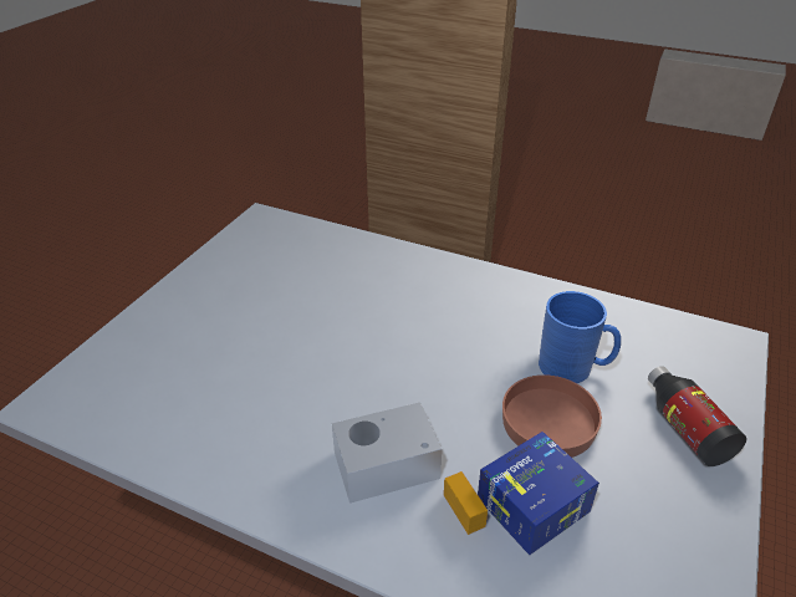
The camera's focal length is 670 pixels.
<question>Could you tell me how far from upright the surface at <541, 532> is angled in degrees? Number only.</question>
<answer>0</answer>
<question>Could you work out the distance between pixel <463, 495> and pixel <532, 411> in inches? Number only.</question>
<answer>7.8</answer>
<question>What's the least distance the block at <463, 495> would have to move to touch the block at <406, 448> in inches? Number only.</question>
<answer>0.9</answer>
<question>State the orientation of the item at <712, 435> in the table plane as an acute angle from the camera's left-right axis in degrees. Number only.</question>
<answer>71</answer>
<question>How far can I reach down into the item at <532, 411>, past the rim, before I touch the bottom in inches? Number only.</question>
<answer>0.9</answer>
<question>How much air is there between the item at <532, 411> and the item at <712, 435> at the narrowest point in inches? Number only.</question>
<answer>3.2</answer>
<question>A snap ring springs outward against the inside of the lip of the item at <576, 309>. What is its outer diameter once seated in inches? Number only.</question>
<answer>3.0</answer>
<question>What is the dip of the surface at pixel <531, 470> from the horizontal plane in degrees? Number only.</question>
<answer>0</answer>
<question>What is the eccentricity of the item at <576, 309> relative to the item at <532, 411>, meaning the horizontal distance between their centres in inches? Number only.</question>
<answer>4.7</answer>
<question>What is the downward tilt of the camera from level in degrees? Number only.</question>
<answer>39</answer>
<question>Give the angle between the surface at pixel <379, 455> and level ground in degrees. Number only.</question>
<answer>0</answer>
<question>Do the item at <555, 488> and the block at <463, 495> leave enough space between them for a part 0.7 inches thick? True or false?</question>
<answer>False</answer>
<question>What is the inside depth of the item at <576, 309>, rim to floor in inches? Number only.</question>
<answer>4.2</answer>
